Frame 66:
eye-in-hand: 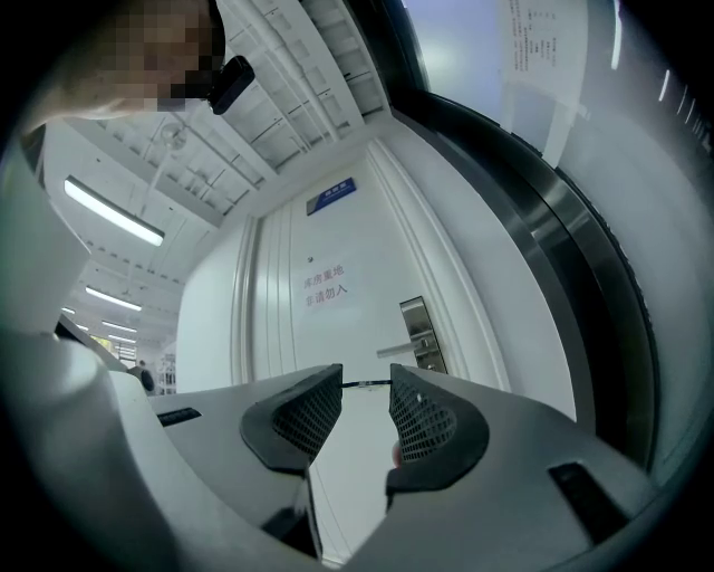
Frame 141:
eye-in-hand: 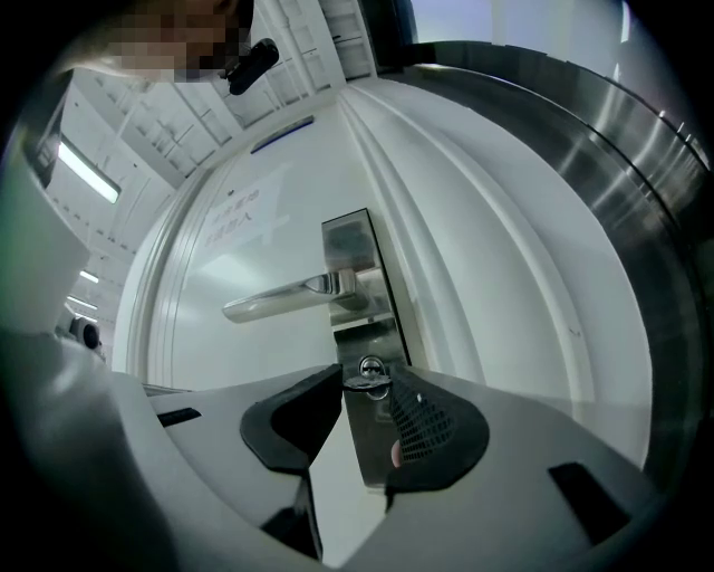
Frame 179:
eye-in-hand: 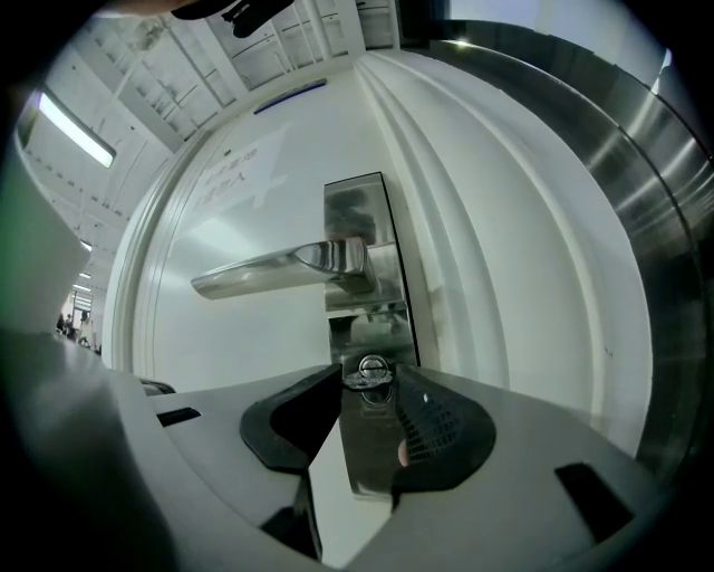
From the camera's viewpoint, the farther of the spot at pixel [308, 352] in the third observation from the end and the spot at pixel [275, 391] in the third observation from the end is the spot at pixel [308, 352] in the third observation from the end.
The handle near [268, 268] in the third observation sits 87 mm from the camera.
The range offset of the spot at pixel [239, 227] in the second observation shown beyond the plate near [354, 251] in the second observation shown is 112 mm.
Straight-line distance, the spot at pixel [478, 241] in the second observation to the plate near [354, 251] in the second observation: 125 mm.
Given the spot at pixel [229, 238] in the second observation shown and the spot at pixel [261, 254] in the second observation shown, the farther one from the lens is the spot at pixel [229, 238] in the second observation shown.
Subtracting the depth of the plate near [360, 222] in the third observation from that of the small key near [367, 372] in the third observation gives -40 mm.
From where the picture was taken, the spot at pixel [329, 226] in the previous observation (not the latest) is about 222 mm away.
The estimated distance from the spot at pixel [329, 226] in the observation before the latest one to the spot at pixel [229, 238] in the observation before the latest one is 249 mm.
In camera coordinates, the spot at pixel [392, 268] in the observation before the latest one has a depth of 174 mm.
